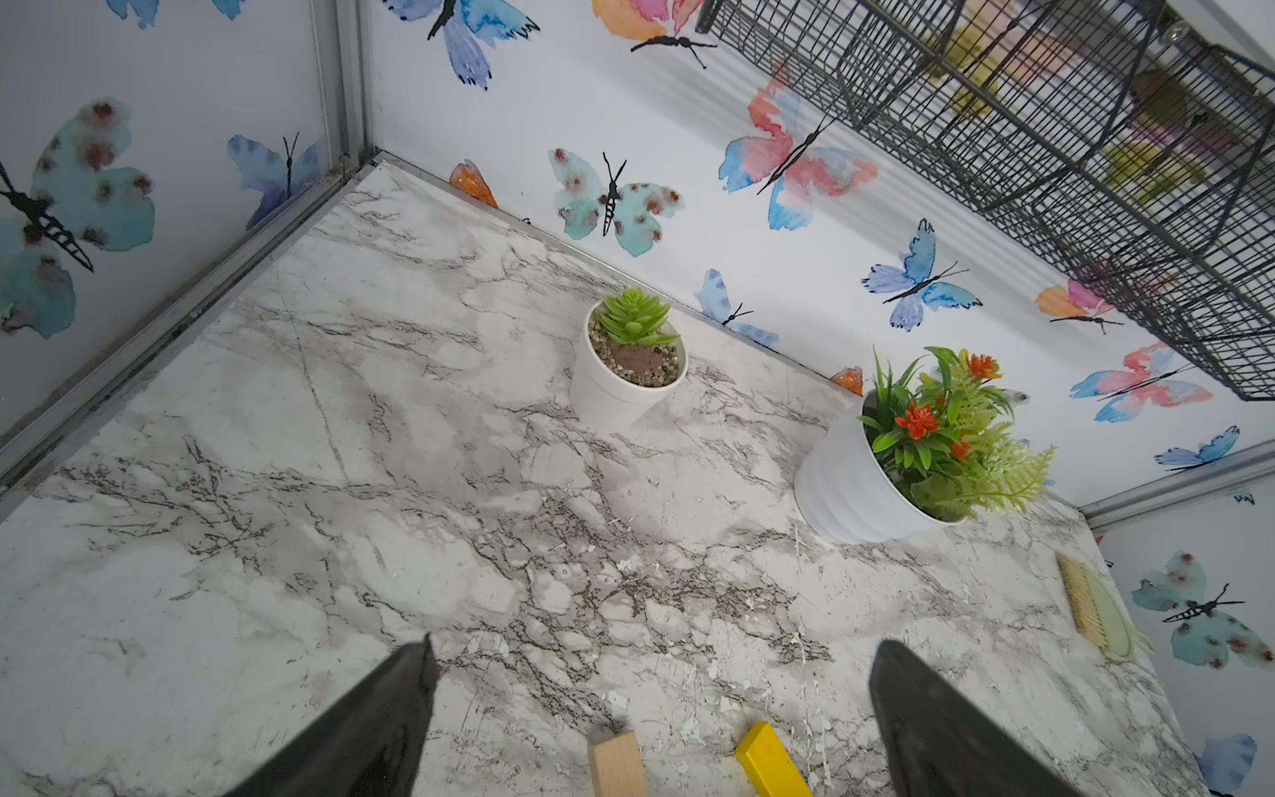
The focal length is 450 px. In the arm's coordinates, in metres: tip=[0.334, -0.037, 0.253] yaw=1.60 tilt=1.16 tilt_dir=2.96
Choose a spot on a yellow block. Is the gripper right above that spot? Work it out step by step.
Yellow block: at (759, 762)
Where the gripper would land: (473, 727)
Gap right in the image ≈ 0.195 m
Gap up in the image ≈ -0.016 m
Image right, in the arm's axes = (cos(yaw), sin(yaw)) = (cos(1.60), sin(1.60)) = (-0.029, 1.000)
Image up, in the arm's axes = (-sin(yaw), cos(yaw)) = (-1.000, -0.029)
Move = gap right × image right + gap up × image up = 0.195 × (-0.029, 1.000) + (-0.016) × (-1.000, -0.029) = (0.010, 0.195) m
Target = tip + move = (0.334, -0.037) + (0.010, 0.195) = (0.344, 0.158) m
Length of the move = √(0.010² + 0.195²) = 0.195 m
Lined up (within 0.02 m)? 0.195 ≥ 0.02, so no
